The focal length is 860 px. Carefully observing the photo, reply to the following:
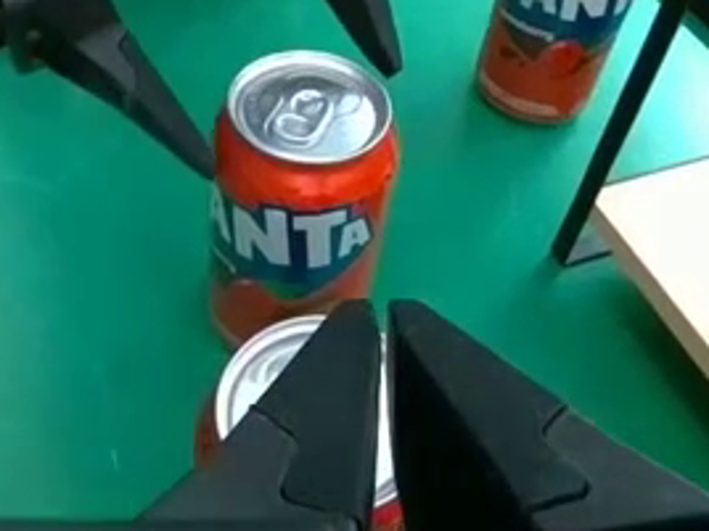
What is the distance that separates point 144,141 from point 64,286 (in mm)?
94

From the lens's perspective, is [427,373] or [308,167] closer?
[427,373]

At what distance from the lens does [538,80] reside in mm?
441

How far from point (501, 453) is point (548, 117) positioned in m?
0.412

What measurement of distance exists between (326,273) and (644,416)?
0.159 m

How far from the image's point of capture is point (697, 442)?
1.194 ft

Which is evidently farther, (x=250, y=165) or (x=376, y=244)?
(x=376, y=244)

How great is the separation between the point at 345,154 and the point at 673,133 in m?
0.278

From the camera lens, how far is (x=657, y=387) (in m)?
0.377

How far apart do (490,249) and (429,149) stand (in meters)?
0.068

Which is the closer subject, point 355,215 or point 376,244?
point 355,215

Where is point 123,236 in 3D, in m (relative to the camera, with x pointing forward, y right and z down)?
(0.389, -0.105, -0.014)

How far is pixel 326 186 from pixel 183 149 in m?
0.046

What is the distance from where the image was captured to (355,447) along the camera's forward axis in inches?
2.73

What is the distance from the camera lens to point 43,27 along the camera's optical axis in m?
0.245

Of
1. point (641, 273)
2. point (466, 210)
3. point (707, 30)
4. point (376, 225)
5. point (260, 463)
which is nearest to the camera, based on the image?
point (260, 463)

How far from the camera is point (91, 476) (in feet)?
1.052

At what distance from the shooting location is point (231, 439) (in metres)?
0.070

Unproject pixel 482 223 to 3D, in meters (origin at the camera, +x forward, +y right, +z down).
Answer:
(0.421, 0.061, -0.021)

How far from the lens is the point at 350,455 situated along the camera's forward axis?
0.222 ft

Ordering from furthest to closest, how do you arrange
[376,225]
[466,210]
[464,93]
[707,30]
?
[707,30] > [464,93] > [466,210] > [376,225]

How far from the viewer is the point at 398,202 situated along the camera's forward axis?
42.3cm

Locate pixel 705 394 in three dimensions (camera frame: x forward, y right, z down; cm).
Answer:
(37.8, 14.9, 5.4)
